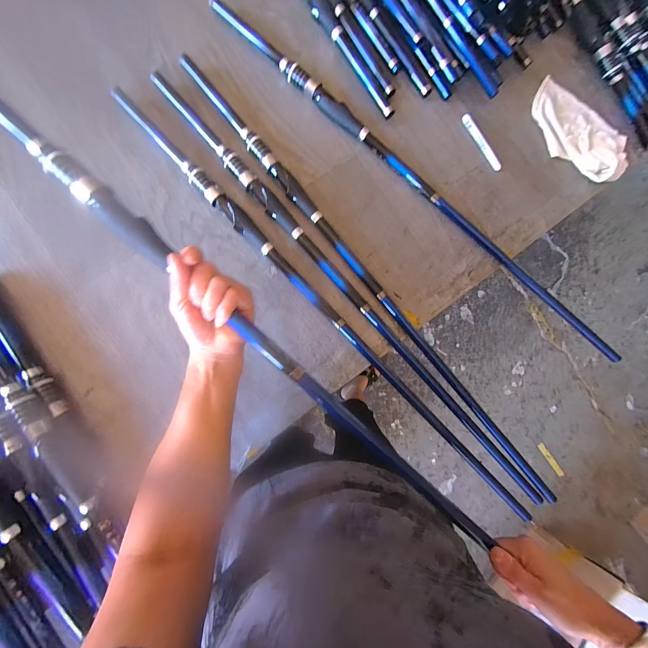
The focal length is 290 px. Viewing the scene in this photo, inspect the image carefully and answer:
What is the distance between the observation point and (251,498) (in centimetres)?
36.8

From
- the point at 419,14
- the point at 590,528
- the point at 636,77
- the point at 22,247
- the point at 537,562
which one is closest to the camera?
the point at 537,562

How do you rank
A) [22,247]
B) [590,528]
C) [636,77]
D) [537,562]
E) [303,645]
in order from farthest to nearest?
[590,528] → [636,77] → [22,247] → [537,562] → [303,645]

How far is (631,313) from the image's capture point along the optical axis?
147.2 cm

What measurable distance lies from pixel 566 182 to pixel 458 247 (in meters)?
0.268

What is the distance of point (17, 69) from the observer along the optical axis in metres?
0.439

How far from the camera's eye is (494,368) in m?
1.359

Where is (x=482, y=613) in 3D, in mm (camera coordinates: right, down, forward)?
(102, 187, 185)

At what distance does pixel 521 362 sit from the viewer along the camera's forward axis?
1.383 metres

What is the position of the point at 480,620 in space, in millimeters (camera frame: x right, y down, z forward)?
(99, 187, 180)

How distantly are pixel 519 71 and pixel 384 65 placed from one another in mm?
277

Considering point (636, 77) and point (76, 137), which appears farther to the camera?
point (636, 77)

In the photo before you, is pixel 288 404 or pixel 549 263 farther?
pixel 549 263

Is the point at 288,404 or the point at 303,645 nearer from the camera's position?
the point at 303,645

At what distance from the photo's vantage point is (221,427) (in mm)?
307

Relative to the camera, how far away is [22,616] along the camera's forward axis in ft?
1.203

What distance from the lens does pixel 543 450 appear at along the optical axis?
1.343 meters

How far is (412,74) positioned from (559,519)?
1813 mm

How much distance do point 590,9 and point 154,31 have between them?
0.832 meters

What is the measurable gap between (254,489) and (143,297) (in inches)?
12.80

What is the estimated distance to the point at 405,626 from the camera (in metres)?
0.167

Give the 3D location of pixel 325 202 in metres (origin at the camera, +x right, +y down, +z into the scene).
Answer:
(0.003, -0.212, 0.501)

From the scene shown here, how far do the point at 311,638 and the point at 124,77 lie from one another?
711 mm
